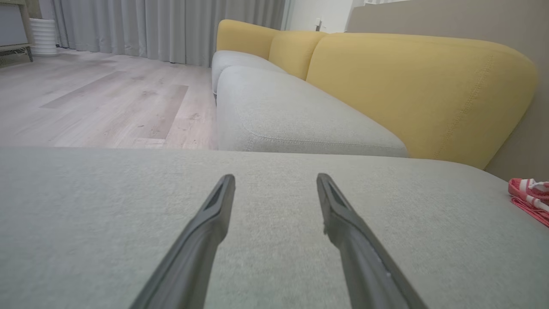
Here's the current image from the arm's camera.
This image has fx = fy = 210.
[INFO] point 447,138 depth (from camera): 63 cm
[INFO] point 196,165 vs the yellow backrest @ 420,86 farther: the yellow backrest @ 420,86
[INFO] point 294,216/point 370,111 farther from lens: point 370,111
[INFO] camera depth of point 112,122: 113 cm
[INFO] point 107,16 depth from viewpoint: 264 cm
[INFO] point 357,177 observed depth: 31 cm
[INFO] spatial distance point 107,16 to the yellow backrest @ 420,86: 373 cm
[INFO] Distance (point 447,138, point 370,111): 33 cm
